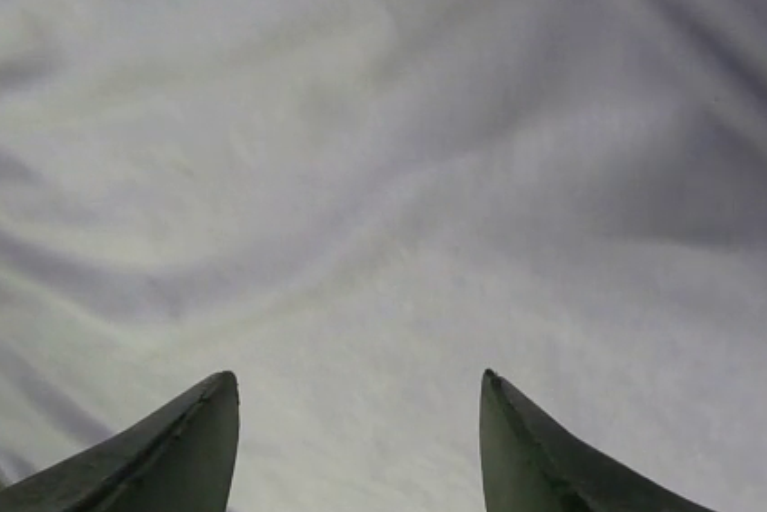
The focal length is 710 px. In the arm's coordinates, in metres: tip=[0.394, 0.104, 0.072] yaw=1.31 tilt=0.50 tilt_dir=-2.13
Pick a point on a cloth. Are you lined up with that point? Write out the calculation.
Cloth: at (353, 140)
Where the gripper would land: (464, 242)
Gap right in the image: about -0.033 m
Gap up in the image: about 0.022 m
Image right, in the arm's axes = (cos(yaw), sin(yaw)) = (cos(1.31), sin(1.31)) = (0.258, 0.966)
Image up, in the arm's axes = (-sin(yaw), cos(yaw)) = (-0.966, 0.258)
Move = gap right * image right + gap up * image up = -0.033 * (0.258, 0.966) + 0.022 * (-0.966, 0.258) = (-0.030, -0.026) m
New position = tip + move = (0.394, 0.104) + (-0.030, -0.026) = (0.364, 0.078) m
Distance to move = sqrt((-0.030)^2 + (-0.026)^2) = 0.040 m
Lined up (within 0.02 m)? 0.040 >= 0.02, so no
